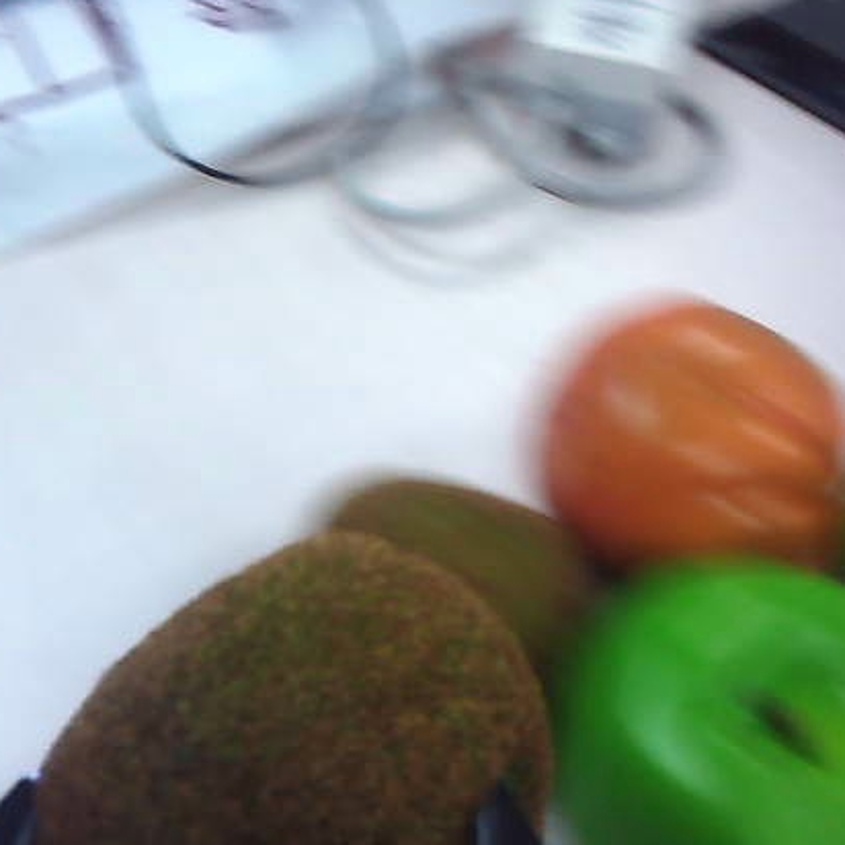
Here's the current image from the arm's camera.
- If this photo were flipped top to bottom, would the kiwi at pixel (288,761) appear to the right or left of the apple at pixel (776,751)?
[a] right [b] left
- b
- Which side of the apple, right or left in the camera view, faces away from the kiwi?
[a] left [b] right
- b
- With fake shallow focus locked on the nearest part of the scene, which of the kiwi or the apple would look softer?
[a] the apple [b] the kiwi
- a
